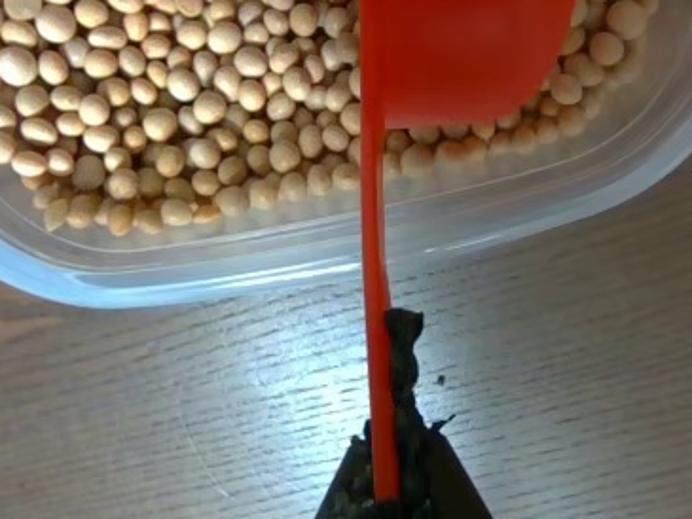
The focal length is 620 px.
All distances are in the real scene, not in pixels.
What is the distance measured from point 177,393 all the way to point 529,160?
151 millimetres

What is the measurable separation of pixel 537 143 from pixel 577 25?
0.023m

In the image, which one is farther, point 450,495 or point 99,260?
point 99,260

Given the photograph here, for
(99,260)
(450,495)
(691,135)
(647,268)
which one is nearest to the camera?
(450,495)

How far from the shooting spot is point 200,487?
232 millimetres

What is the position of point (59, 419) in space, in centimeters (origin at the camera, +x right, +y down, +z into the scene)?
(-10.2, 5.8, 22.6)

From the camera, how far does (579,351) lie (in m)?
0.200

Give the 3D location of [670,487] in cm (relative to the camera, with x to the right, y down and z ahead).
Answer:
(11.8, 8.3, 21.5)

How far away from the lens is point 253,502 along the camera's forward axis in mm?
232

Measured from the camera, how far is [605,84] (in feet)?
0.390

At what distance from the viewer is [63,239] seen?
0.129 meters

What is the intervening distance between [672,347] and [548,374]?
1.62 inches

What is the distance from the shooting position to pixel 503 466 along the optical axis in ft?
0.714

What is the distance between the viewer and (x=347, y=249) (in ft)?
0.404

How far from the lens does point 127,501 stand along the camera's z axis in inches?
9.30

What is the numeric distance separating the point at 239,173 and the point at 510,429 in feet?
0.444

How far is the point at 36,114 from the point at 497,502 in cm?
19.4

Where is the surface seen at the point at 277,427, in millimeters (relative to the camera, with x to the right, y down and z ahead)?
(-24, 60, 219)

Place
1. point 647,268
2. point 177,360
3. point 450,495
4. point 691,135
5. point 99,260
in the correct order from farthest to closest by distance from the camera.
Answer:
point 177,360
point 647,268
point 99,260
point 691,135
point 450,495

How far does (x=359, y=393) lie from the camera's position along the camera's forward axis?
0.698ft

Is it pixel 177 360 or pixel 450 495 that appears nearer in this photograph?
pixel 450 495

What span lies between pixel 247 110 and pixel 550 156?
6.5cm

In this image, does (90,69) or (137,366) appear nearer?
(90,69)
